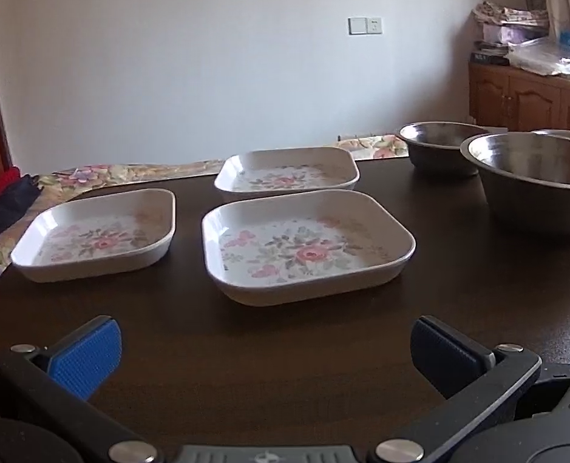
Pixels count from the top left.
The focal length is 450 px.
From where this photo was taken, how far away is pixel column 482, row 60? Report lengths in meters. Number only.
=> 2.01
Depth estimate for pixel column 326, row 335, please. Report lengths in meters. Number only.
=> 0.25
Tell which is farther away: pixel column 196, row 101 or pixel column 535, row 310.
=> pixel column 196, row 101
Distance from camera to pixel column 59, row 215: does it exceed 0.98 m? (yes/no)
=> No.
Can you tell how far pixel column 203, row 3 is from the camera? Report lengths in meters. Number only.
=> 1.90
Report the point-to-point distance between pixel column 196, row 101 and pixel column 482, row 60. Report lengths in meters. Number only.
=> 1.43
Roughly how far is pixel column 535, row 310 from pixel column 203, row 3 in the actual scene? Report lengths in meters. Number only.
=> 2.05
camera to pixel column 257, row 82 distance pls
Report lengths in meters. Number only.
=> 2.08
